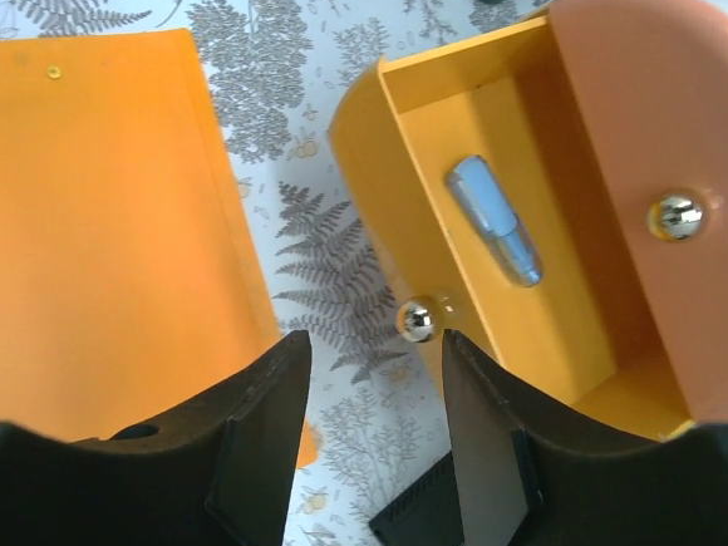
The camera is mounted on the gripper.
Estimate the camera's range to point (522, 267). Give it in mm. 286 millimeters
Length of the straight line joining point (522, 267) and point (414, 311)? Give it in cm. 9.1 centimeters
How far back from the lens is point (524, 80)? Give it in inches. 12.2 inches
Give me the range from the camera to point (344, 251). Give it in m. 0.369 meters
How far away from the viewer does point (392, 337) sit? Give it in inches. 14.8 inches
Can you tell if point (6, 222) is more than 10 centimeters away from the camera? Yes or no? yes
